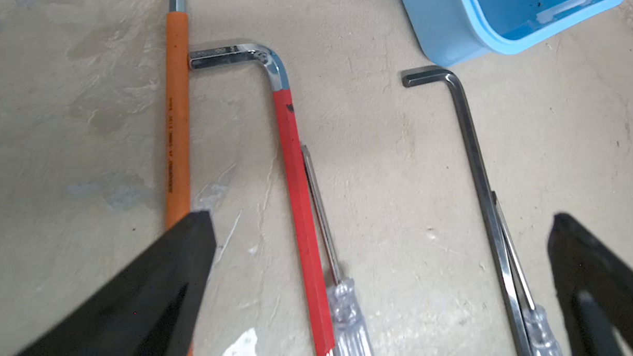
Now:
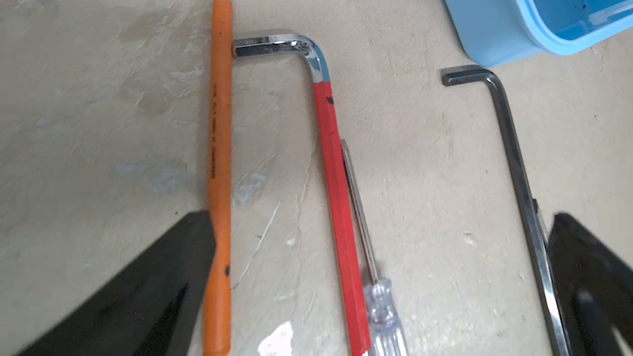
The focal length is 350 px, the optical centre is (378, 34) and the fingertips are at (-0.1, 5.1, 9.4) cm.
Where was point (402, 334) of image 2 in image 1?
[365, 331]
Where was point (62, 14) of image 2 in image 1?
[5, 34]
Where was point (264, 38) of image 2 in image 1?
[222, 49]
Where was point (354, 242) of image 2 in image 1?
[317, 246]
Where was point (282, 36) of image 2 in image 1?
[241, 46]
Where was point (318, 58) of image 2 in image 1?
[277, 66]
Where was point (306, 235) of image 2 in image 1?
[269, 242]
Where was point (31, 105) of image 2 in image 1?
out of view
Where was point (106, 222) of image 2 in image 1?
[59, 243]
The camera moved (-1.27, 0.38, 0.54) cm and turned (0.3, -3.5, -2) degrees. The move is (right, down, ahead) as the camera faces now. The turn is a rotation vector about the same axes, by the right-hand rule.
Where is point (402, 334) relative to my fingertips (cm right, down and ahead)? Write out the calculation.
Match in image 1: (365, 331)
Lens distortion: small
With the camera's turn undone = (365, 331) rotated by (-0.3, 3.5, 2) degrees = (376, 334)
Disparity in x = 376 - 402 = -26 px
Pixels from centre = 376 - 378 = -2 px
Depth = (focal length * move right - pixels from centre * move ahead) / disparity = (350 * (-1.27) - (-2) * 0.54) / (-26) = (-444.5 - (-1.08)) / (-26) = -443.42 / (-26) = 17.1 cm
Right of the camera ≈ 1.2 cm
Down from the camera ≈ 13.8 cm
Offset = (right, down, depth) - fingertips = (1.2, 13.8, 17.1) - (-0.1, 5.1, 9.4) = (1.3, 8.7, 7.7) cm
Between the fingers? no
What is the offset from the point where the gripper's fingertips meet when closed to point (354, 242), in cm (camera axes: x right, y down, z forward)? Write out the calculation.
Match in image 1: (317, 246)
Lens distortion: small
With the camera's turn undone = (317, 246) rotated by (-0.3, 3.5, 2) degrees = (331, 245)
Disparity in x = 331 - 354 = -23 px
Pixels from centre = 331 - 378 = -47 px
Depth = (focal length * move right - pixels from centre * move ahead) / disparity = (350 * (-1.27) - (-47) * 0.54) / (-23) = (-444.5 - (-25.38)) / (-23) = -419.12 / (-23) = 18.2 cm
Right of the camera ≈ -1.3 cm
Down from the camera ≈ 10.2 cm
Offset = (right, down, depth) - fingertips = (-1.3, 10.2, 18.2) - (-0.1, 5.1, 9.4) = (-1.2, 5.1, 8.8) cm
Between the fingers? no
